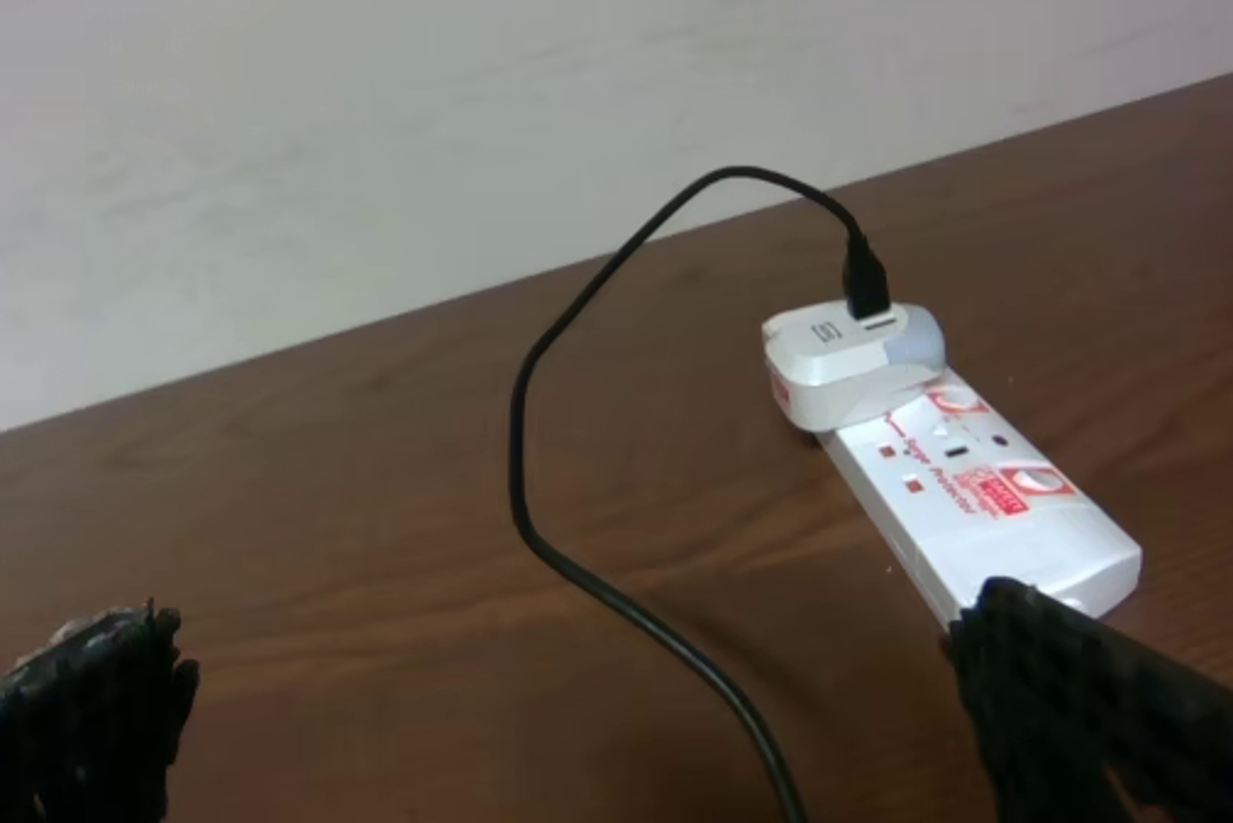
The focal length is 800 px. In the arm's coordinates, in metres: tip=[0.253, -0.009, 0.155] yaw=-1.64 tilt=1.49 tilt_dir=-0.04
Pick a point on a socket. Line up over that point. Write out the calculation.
Socket: pixel (985, 487)
Going straight down, the gripper lands: below the image
Offset right in the image ≈ 0.120 m
Offset up in the image ≈ 0.154 m
Image right, in the arm's axes = (cos(yaw), sin(yaw)) = (cos(-1.64), sin(-1.64)) = (-0.069, -0.998)
Image up, in the arm's axes = (-sin(yaw), cos(yaw)) = (0.998, -0.069)
Move = offset right × image right + offset up × image up = 0.120 × (-0.069, -0.998) + 0.154 × (0.998, -0.069) = (0.145, -0.130) m
Goal = tip + move = (0.253, -0.009) + (0.145, -0.130) = (0.398, -0.139) m
Distance to move = √(0.145² + (-0.130)²) = 0.195 m
Already lined up (within 0.02 m)? 0.195 ≥ 0.02, so no
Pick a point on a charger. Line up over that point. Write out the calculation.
Charger: pixel (521, 443)
Going straight down, the gripper lands: below the image
Offset right in the image ≈ -0.058 m
Offset up in the image ≈ 0.280 m
Image right, in the arm's axes = (cos(yaw), sin(yaw)) = (cos(-1.64), sin(-1.64)) = (-0.069, -0.998)
Image up, in the arm's axes = (-sin(yaw), cos(yaw)) = (0.998, -0.069)
Move = offset right × image right + offset up × image up = -0.058 × (-0.069, -0.998) + 0.280 × (0.998, -0.069) = (0.283, 0.039) m
Goal = tip + move = (0.253, -0.009) + (0.283, 0.039) = (0.536, 0.030) m
Distance to move = √(0.283² + 0.039²) = 0.286 m
Already lined up (within 0.02 m)? 0.286 ≥ 0.02, so no
